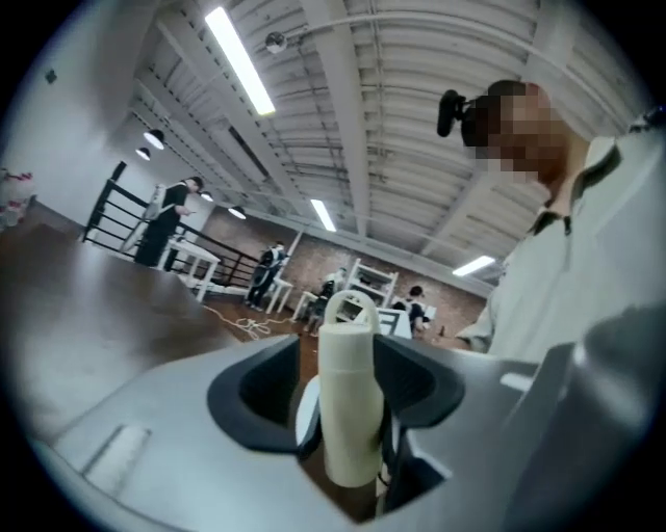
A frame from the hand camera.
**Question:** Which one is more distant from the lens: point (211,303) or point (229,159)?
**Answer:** Point (229,159).

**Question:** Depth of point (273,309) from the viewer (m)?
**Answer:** Approximately 3.50 meters.

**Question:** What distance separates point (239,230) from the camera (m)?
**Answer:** Approximately 5.09 meters.

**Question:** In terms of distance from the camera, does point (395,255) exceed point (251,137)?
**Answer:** Yep.

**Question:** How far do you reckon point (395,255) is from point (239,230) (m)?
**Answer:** Approximately 5.22 meters.

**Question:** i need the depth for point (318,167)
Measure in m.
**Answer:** Approximately 2.64 meters.

